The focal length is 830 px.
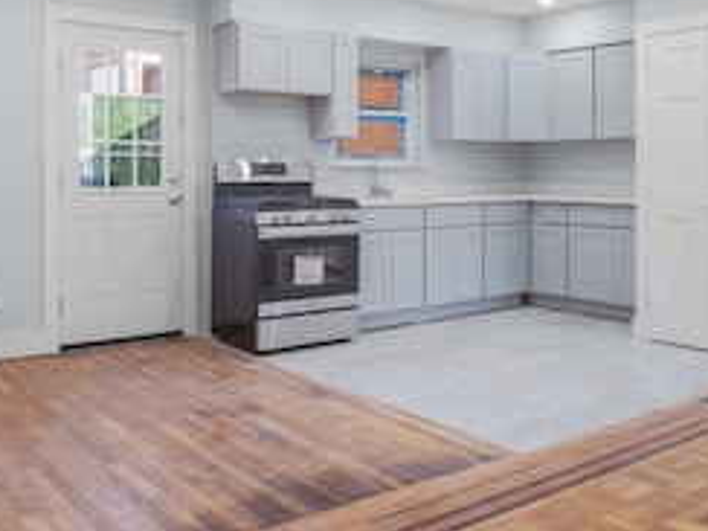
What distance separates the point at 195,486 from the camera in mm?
3149

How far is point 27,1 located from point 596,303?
4.41 metres

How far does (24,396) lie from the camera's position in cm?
443

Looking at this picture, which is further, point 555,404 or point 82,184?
point 82,184

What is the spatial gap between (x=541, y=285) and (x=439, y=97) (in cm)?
176

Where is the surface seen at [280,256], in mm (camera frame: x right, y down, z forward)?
(-440, -73, 5279)

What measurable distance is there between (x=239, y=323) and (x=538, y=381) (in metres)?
1.99

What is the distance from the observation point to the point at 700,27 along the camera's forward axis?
4.80 meters

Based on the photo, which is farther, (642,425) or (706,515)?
(642,425)

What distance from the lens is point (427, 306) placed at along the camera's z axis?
6.17 metres

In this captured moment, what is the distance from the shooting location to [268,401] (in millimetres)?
4197

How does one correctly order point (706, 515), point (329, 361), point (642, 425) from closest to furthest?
point (706, 515) → point (642, 425) → point (329, 361)

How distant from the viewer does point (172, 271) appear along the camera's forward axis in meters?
5.77

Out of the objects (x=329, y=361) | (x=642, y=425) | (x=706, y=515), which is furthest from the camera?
(x=329, y=361)

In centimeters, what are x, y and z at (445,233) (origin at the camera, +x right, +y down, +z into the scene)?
(71, -25, 620)

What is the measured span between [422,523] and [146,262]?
3419 mm

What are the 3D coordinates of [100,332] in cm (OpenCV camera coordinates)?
(-158, 40, 555)

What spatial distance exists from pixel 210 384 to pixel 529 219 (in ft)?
10.6

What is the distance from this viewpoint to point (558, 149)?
7.01 m

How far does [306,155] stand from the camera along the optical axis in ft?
20.2

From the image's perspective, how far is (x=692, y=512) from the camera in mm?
2732

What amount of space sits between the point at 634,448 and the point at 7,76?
4.09 m
